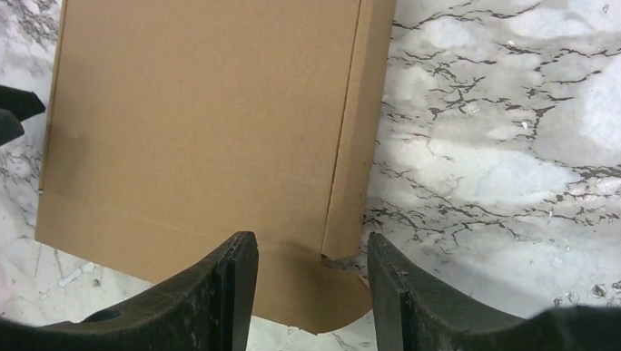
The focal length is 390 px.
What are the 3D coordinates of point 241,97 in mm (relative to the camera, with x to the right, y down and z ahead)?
(-31, -35, 180)

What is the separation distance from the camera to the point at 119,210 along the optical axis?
210 mm

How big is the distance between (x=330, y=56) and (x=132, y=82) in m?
0.113

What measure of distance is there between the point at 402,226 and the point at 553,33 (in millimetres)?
100

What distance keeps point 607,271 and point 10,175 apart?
15.40 inches

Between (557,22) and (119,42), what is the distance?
0.212m

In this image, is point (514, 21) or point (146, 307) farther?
point (514, 21)

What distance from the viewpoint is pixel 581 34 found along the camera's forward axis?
15.1 cm

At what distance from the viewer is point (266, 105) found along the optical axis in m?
0.174

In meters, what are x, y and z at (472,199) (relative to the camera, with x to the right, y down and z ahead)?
(0.069, 0.010, 0.164)

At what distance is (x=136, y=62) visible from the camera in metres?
0.212

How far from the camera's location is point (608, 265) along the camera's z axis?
0.141m

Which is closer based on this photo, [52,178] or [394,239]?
[394,239]

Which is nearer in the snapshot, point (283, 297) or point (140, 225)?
point (283, 297)

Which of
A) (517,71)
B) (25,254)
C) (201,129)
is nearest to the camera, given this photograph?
(517,71)

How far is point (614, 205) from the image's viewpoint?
141 millimetres

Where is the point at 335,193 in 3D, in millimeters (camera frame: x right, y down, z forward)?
(10, 7, 157)

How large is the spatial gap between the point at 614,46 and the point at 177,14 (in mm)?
193

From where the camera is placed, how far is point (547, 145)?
153 mm

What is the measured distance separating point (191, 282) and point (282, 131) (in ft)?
0.293

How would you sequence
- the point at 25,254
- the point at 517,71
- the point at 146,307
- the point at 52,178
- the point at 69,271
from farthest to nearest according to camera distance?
the point at 25,254, the point at 69,271, the point at 52,178, the point at 517,71, the point at 146,307

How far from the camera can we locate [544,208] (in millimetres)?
152

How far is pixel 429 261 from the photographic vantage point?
0.169 meters
